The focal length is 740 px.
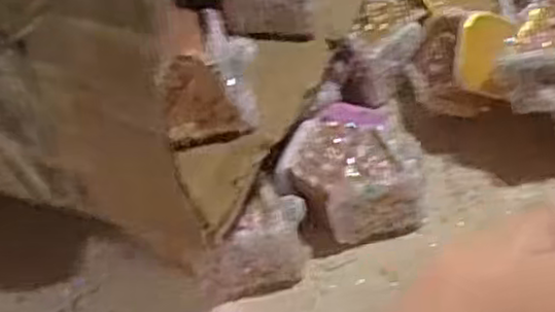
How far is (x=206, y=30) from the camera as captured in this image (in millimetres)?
377

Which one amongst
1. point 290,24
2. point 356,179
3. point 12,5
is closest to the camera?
point 12,5

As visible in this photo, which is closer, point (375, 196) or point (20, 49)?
point (20, 49)

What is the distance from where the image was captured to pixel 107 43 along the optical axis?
24.9cm

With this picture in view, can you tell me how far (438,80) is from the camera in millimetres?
473

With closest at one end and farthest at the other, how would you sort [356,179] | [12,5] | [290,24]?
1. [12,5]
2. [356,179]
3. [290,24]

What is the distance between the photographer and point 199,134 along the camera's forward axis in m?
0.399

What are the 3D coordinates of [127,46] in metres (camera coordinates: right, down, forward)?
(-0.046, -0.034, 0.244)

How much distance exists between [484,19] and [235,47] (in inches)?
6.18

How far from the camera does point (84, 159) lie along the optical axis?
0.301m

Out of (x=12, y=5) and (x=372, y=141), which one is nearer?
(x=12, y=5)

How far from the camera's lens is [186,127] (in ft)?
1.298

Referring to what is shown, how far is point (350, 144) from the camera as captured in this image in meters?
0.427

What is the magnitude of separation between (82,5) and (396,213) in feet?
0.730

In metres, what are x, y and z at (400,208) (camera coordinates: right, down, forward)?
(0.069, 0.029, 0.409)

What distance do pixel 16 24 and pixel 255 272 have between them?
196 mm

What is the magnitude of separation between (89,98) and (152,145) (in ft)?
0.085

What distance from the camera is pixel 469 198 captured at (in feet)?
1.435

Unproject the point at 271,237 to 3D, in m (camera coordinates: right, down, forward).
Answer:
(-0.002, 0.042, 0.391)

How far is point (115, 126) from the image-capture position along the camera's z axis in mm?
269

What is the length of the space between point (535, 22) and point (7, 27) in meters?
0.283

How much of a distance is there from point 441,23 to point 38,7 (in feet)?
0.932

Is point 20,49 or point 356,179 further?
point 356,179
